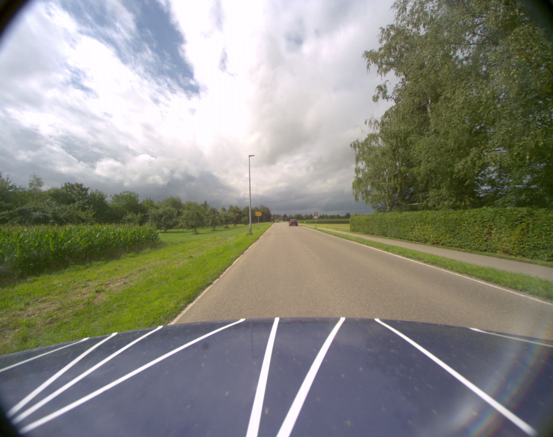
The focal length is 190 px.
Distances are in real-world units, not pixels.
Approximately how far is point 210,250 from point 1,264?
7369 millimetres

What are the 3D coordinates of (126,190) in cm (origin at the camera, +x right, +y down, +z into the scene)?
(-4077, -807, 5251)

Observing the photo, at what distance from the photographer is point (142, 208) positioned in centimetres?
5561

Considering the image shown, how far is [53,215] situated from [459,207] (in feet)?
115

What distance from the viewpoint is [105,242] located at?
10.3 metres

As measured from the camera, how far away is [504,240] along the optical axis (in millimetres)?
8951

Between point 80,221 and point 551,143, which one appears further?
point 80,221

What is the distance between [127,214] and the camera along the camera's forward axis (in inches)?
1968

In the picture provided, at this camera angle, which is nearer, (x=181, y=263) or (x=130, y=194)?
(x=181, y=263)

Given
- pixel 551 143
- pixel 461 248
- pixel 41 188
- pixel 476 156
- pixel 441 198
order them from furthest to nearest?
pixel 41 188 → pixel 441 198 → pixel 461 248 → pixel 476 156 → pixel 551 143

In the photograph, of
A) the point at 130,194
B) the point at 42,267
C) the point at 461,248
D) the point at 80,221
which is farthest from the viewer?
the point at 130,194

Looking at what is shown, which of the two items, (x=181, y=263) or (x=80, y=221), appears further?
(x=80, y=221)

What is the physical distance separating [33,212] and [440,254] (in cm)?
3403

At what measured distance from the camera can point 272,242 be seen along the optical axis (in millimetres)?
13691

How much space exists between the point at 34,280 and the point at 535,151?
21629mm

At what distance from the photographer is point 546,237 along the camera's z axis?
7.57 m

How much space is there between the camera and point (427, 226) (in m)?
13.4

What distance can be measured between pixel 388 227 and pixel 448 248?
694 cm

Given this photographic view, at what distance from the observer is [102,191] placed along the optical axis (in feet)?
152

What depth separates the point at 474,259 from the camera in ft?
29.5

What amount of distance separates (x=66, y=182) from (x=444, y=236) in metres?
63.1

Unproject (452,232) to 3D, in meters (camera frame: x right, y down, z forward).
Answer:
(10.38, 0.67, 11.53)

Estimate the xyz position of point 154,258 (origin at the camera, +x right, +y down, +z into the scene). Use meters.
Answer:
(-6.25, 1.91, 9.87)
